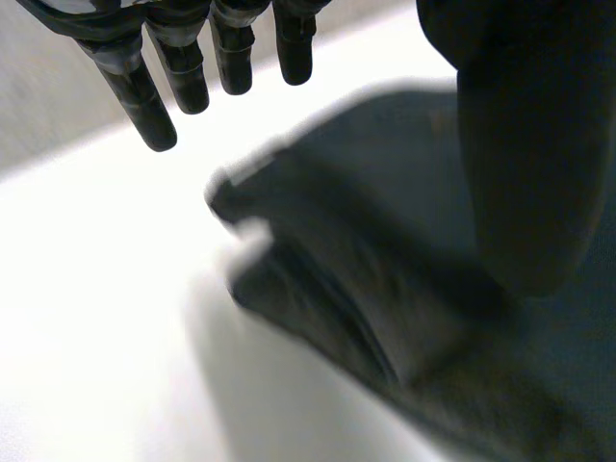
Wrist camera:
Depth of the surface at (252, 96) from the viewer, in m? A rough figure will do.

0.62 m.

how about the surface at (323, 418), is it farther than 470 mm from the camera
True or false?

False.

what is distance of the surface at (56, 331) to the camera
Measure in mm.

336 mm.

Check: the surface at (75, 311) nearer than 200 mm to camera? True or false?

False.

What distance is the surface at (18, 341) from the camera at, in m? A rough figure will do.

0.33 m.

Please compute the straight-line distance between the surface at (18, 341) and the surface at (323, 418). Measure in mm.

276 mm.

